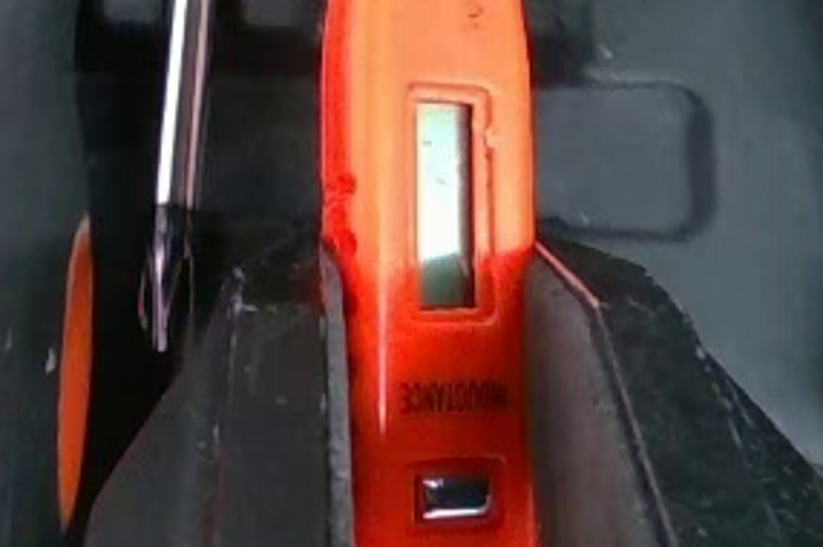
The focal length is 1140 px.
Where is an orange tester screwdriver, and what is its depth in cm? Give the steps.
Position in the image: (427, 79)
Edges: (322, 148), (530, 145)
Size in the image = √((530 − 322)² + (148 − 145)²) = 208 px
True size ≈ 1.8 cm
Distance = focal length × true size / size in the image = 1140 × 1.8 / 208 = 9.9 cm
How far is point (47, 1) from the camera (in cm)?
12.1
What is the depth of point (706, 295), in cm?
13.0
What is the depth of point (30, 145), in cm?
11.5
